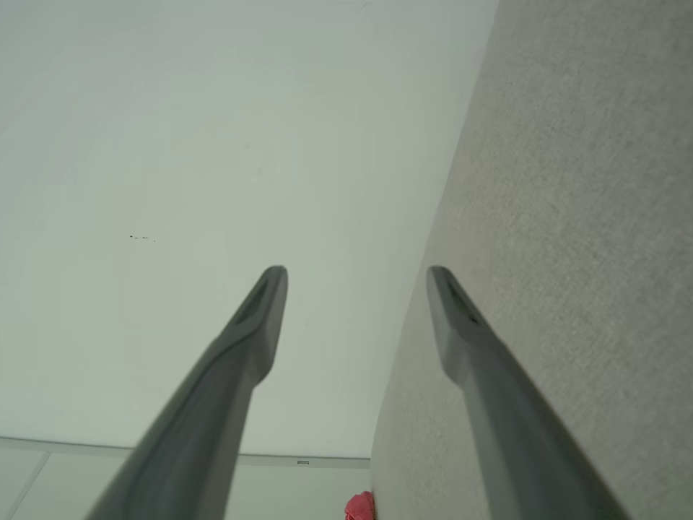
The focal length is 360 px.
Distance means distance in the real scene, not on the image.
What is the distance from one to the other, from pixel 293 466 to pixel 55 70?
119.6cm

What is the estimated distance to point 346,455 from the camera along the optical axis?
1.185 m

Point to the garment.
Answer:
(362, 507)

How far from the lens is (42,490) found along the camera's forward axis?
98.4cm

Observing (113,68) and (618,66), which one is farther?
(113,68)

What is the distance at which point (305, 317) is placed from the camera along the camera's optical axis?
825mm

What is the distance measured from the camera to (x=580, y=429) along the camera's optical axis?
0.170 m

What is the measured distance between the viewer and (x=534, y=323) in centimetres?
20.9

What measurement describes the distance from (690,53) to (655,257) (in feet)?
0.269

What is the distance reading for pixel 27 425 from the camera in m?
1.085

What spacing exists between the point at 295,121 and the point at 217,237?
0.926 ft

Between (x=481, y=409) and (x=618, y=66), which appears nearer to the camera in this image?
(x=481, y=409)

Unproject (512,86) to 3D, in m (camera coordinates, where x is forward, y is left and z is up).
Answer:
(0.263, -0.127, 0.134)

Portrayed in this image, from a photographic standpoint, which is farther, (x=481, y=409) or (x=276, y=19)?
(x=276, y=19)

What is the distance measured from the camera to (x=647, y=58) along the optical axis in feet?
0.481

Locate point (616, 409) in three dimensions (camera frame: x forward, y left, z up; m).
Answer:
(0.152, -0.121, -0.067)

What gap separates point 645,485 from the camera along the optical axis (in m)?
0.136

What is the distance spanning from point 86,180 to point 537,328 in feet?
2.489
